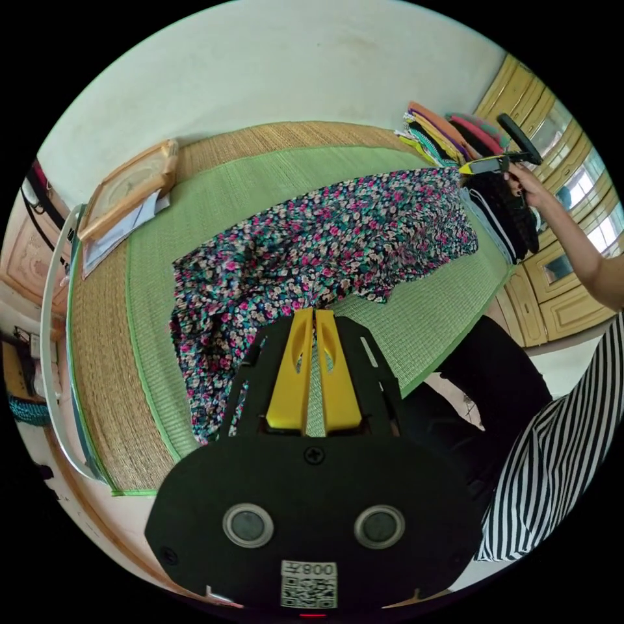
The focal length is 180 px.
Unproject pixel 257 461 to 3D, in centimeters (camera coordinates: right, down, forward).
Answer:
(-1.7, 4.4, 4.4)

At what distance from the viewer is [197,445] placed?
203 mm

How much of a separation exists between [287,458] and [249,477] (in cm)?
1.3

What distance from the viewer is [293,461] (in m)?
0.04

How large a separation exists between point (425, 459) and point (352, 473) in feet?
0.08

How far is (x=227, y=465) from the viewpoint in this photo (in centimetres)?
4.2

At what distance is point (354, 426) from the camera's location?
0.06 m

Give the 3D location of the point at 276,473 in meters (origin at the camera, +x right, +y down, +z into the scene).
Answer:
(-0.011, 0.046, 0.042)

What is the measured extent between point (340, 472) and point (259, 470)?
0.02m

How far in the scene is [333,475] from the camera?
1.64 inches

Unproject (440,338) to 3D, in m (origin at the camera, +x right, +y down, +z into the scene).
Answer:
(0.235, 0.038, 0.297)

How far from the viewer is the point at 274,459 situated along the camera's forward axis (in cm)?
4.5

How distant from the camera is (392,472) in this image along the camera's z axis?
0.133 ft

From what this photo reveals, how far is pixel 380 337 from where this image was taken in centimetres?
28.1

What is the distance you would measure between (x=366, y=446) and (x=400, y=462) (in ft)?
0.04

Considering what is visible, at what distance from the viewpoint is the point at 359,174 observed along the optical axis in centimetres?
37.7
